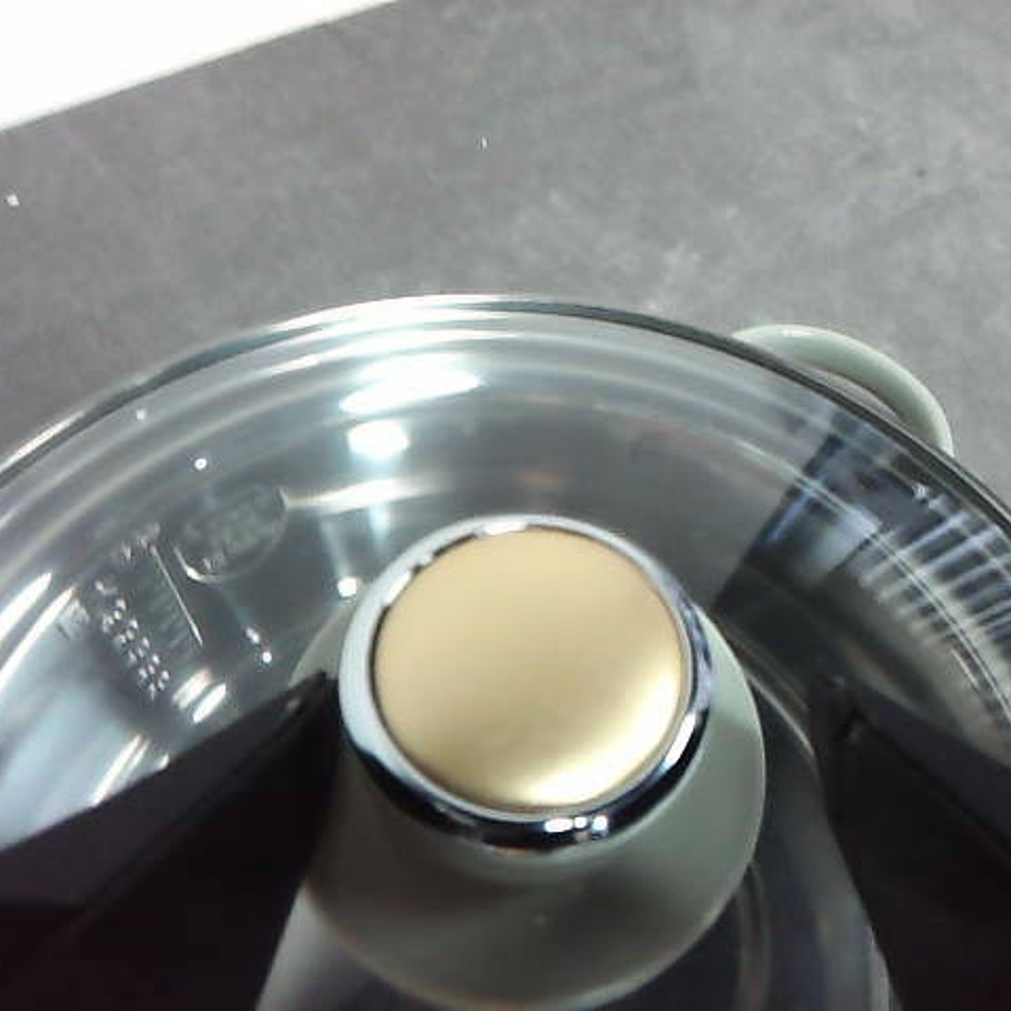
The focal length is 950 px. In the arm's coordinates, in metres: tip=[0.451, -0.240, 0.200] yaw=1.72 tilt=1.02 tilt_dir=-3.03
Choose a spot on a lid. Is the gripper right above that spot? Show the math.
Lid: pixel (129, 588)
Where the gripper would land: (572, 700)
Gap right in the picture: about -0.089 m
Gap up in the picture: about 0.049 m
Picture right, in the arm's axes = (cos(yaw), sin(yaw)) = (cos(1.72), sin(1.72)) = (-0.149, 0.989)
Picture up, in the arm's axes = (-sin(yaw), cos(yaw)) = (-0.989, -0.149)
Move = gap right * picture right + gap up * picture up = -0.089 * (-0.149, 0.989) + 0.049 * (-0.989, -0.149) = (-0.035, -0.095) m
Target = tip + move = (0.451, -0.240) + (-0.035, -0.095) = (0.416, -0.335) m
Length of the move = sqrt((-0.035)^2 + (-0.095)^2) = 0.101 m
Lined up (within 0.02 m)? 0.101 >= 0.02, so no
